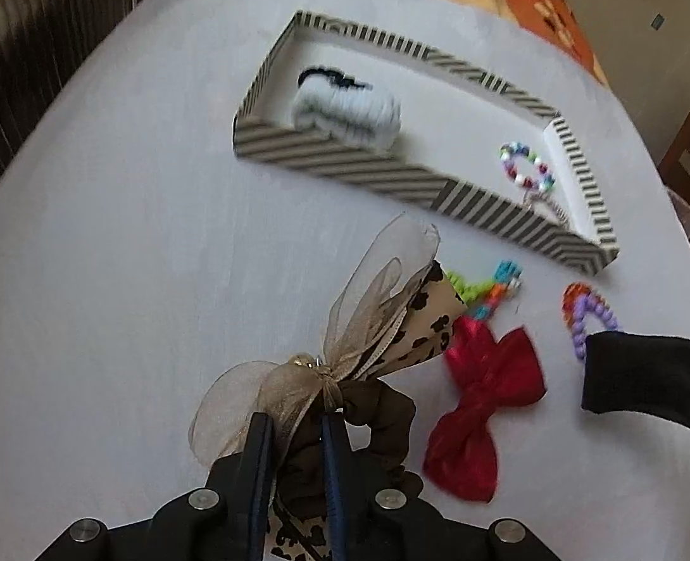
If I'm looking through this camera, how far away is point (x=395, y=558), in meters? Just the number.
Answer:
0.060
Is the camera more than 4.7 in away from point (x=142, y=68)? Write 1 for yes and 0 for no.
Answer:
1
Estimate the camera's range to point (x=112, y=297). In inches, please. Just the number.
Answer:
7.3
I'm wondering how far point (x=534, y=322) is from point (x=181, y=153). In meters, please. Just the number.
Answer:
0.279
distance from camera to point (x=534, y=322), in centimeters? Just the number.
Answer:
26.1
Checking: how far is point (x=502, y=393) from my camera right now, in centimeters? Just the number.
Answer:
20.5
